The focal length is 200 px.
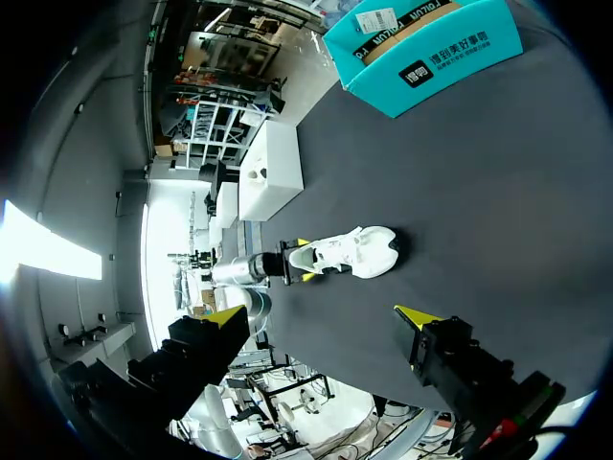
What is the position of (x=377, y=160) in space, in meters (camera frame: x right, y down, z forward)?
(0.134, -0.178, 0.440)

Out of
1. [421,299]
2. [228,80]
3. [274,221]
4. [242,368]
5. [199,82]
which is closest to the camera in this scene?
[421,299]

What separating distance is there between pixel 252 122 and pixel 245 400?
6.09 m

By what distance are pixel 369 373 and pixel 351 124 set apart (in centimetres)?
69.4

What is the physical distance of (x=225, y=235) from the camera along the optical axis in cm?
207.5

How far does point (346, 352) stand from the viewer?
0.52m

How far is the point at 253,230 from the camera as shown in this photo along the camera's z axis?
1186 mm

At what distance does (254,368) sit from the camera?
1904 mm

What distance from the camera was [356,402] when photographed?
4.697ft

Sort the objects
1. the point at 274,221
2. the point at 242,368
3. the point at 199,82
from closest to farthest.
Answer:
the point at 274,221
the point at 242,368
the point at 199,82

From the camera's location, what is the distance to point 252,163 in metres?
0.90

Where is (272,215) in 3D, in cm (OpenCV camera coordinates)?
(-22.5, -9.6, 91.0)

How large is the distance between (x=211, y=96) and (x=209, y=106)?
0.28 meters

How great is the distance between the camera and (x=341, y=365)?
20.98 inches

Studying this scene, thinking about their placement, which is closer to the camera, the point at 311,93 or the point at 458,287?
the point at 458,287

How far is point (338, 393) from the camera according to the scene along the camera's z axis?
1650mm

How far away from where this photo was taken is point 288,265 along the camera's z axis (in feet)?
1.93

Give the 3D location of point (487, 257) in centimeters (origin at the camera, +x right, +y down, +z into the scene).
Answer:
(27.5, 3.6, 24.9)

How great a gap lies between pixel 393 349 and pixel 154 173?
18.764 feet

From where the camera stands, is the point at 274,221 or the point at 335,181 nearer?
the point at 335,181

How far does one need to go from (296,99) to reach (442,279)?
301.7 cm

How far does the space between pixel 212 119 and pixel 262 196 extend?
10.915 ft

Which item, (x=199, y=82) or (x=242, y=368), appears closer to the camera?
(x=242, y=368)
